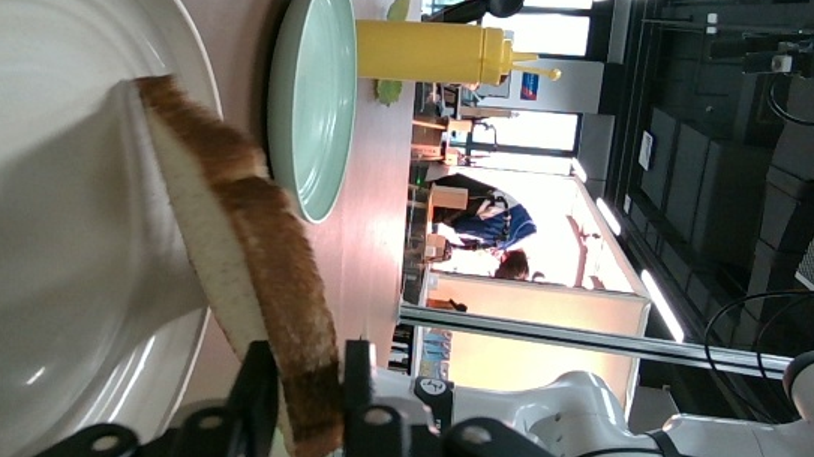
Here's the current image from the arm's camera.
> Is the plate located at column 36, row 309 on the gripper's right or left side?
I'm going with left.
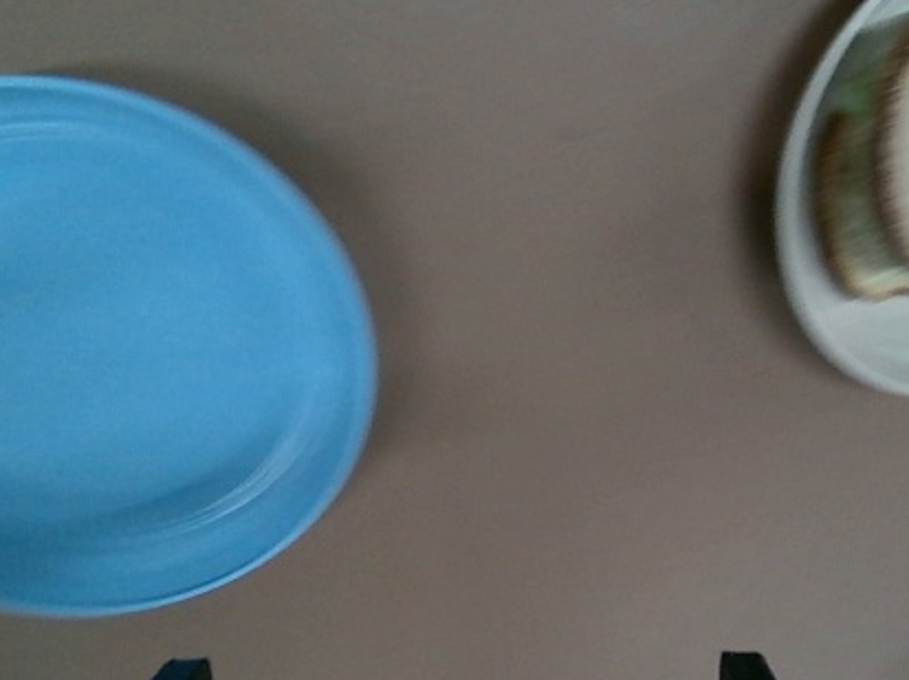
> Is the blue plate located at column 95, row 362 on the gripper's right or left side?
I'm going with left.
